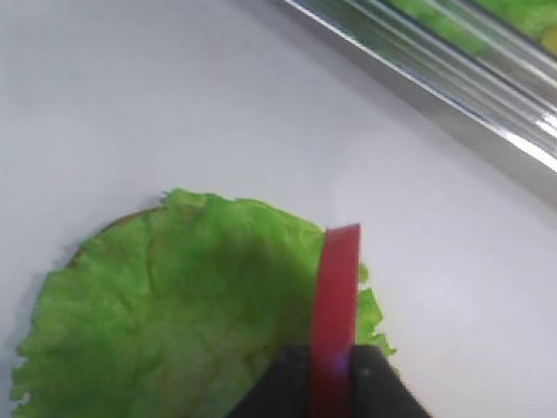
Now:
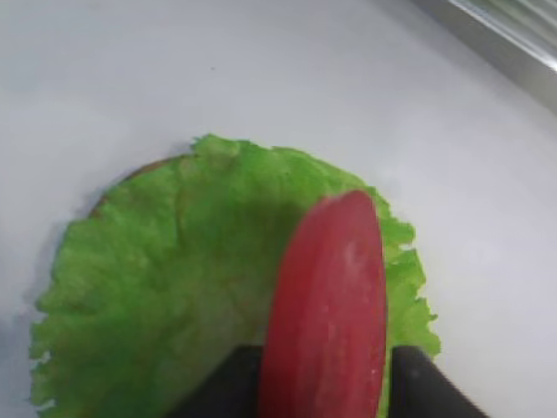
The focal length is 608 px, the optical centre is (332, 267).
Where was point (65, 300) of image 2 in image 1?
[44, 344]
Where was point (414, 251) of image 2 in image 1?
[369, 290]
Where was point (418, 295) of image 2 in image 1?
[377, 331]
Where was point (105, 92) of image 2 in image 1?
[83, 153]
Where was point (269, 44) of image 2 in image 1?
[232, 107]
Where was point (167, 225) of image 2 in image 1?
[140, 272]
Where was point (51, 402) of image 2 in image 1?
out of view
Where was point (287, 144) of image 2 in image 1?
[251, 196]
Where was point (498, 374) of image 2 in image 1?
[453, 404]
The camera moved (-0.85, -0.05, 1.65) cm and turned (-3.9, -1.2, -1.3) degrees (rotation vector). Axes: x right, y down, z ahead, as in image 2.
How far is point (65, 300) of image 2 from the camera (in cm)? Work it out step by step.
Match in image 1: (44, 344)
Lens distortion: small
Corrected for the turn = (44, 344) rotated by (3.9, 1.2, 1.3) degrees = (60, 295)
Parallax in x = 60 − 65 = -5 px, too small to triangulate
Estimated depth ≈ 16.8 cm
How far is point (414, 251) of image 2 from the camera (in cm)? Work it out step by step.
Match in image 1: (369, 290)
Lens distortion: small
Corrected for the turn = (369, 290) rotated by (3.9, 1.2, 1.3) degrees = (382, 250)
Parallax in x = 382 − 414 = -32 px
Pixels from centre = 382 − 332 = 50 px
Depth = (focal length × move right − pixels from centre × move ahead) ÷ parallax = (608 × (-0.85) − 50 × 1.65) ÷ (-32) = (-516.8 − 82.5) ÷ (-32) = -599.3 ÷ (-32) = 18.7 cm
